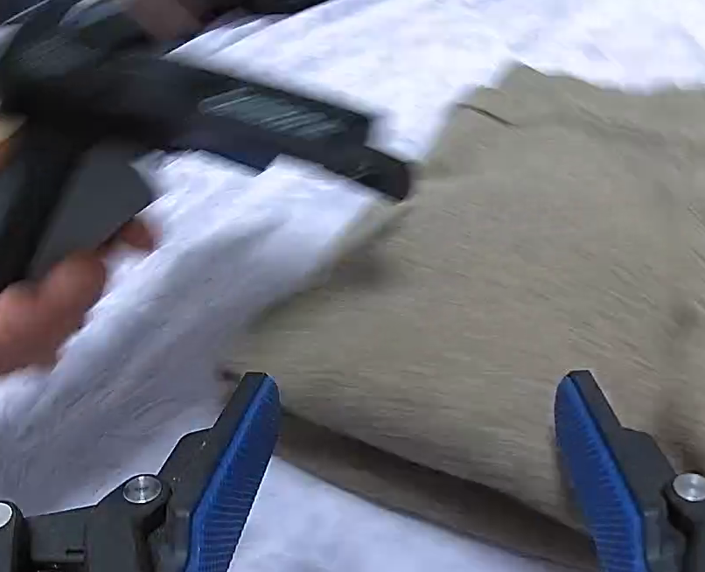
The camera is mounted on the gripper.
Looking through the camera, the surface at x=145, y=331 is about 10.2 inches away.
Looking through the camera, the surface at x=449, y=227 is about 7.7 inches away.
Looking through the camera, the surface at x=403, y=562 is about 5.8 inches away.
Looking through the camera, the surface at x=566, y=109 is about 10.7 inches away.
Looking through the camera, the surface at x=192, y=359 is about 9.4 inches away.
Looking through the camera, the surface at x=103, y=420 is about 8.8 inches away.
